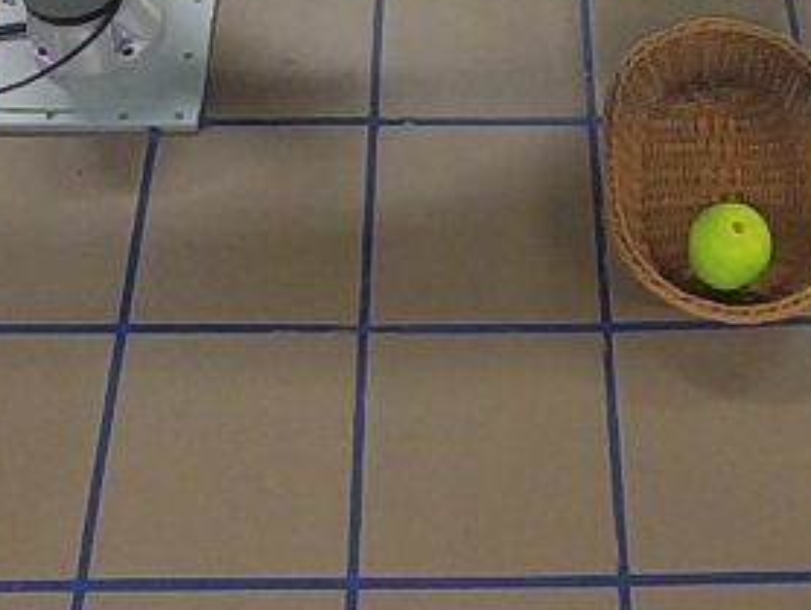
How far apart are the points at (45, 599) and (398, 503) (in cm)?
31.6
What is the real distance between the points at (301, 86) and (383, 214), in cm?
19.1
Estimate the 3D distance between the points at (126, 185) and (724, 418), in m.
0.657
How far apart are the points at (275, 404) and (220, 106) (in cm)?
35.0
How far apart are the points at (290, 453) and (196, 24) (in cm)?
51.0
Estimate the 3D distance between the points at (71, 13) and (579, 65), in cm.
54.6
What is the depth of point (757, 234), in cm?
101.4
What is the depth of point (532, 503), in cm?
97.8
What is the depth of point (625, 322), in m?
1.061
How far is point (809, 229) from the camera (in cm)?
108.7
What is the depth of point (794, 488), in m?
0.981
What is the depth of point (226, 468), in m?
0.999
